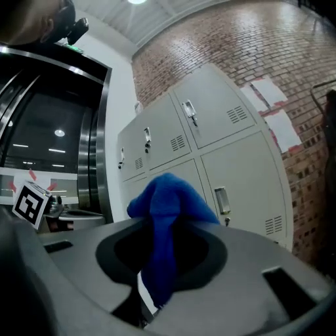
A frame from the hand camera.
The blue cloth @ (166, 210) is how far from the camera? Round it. About 9 cm
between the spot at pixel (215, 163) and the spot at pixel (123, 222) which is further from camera The spot at pixel (215, 163)
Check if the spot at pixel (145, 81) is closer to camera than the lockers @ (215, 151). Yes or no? No
